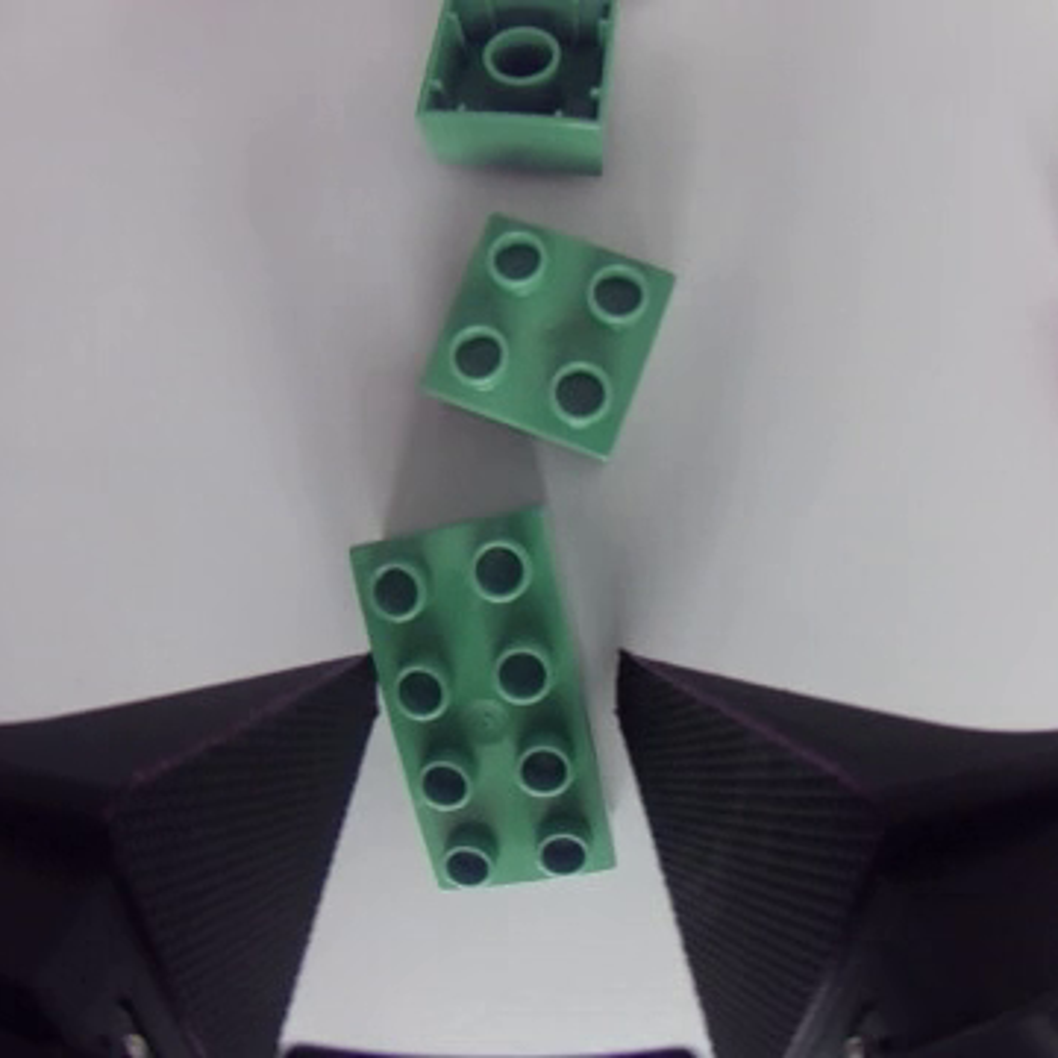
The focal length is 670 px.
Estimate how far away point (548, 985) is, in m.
0.120
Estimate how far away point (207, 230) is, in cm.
12.5
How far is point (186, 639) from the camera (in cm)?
12.7
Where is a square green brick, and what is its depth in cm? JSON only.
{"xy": [548, 333], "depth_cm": 9.9}
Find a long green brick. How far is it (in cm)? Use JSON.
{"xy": [489, 736], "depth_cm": 9.9}
